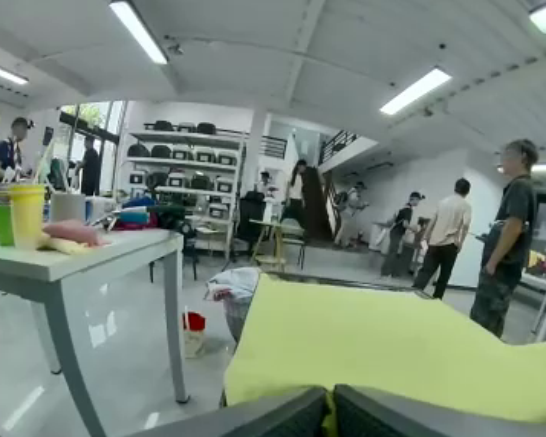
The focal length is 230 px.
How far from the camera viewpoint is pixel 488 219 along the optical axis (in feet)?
10.919

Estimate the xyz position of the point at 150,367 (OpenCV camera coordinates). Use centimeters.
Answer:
(-72.1, 76.6, 107.2)

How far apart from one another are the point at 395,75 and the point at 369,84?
434 mm

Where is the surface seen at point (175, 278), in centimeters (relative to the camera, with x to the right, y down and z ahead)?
(-34.3, 19.4, 77.7)

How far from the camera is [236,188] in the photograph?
3596 millimetres

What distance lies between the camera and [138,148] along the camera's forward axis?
3594mm

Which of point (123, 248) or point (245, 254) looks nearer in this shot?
point (123, 248)

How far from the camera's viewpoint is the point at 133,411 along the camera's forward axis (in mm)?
765

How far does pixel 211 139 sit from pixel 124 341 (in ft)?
9.894

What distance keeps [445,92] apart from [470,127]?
101.5cm

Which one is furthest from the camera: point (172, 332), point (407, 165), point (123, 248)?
point (407, 165)

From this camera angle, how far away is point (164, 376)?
101.3 cm

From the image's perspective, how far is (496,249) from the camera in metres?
0.838

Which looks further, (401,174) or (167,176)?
(401,174)

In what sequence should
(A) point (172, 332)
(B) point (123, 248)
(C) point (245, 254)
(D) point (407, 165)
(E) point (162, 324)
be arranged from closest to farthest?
(B) point (123, 248) < (A) point (172, 332) < (E) point (162, 324) < (C) point (245, 254) < (D) point (407, 165)

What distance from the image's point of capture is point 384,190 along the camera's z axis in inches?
222.23

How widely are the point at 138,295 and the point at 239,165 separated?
7.382ft

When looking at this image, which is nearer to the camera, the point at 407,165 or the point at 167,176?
the point at 167,176

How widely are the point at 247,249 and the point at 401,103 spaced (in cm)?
306.0

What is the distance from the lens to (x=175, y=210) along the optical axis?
71.5 centimetres

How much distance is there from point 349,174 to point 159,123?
16.641 ft

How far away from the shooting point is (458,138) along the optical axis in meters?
3.295

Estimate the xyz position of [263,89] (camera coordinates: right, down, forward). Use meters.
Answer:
(-0.210, -2.120, 3.780)
